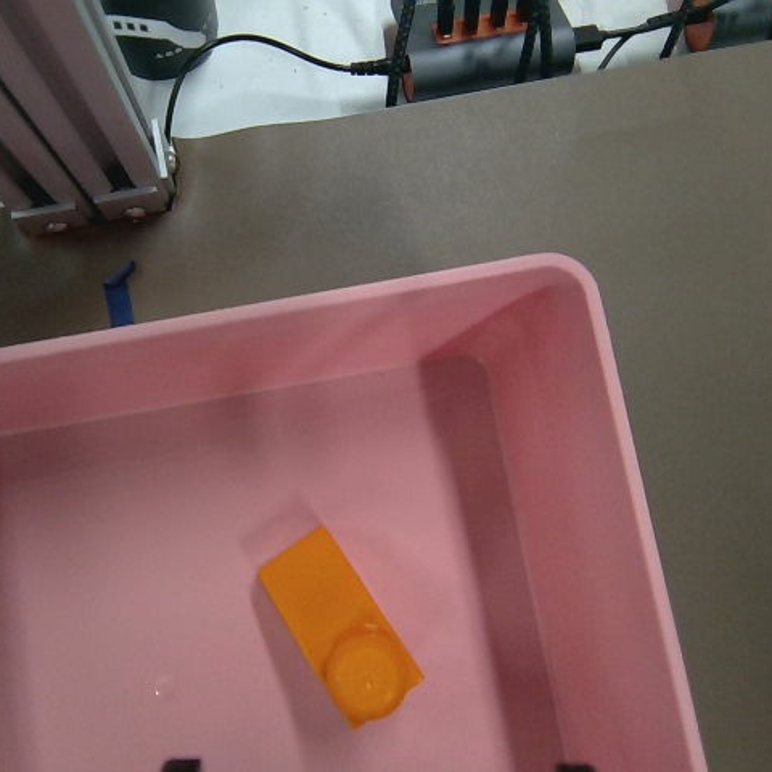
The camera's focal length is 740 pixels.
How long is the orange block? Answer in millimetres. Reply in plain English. Roughly 70 mm at its longest.
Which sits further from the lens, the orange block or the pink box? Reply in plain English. It would be the pink box.
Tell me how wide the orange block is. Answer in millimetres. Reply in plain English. I'd put it at 31 mm.
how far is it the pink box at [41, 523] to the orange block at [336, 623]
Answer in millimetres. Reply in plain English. I get 130 mm.
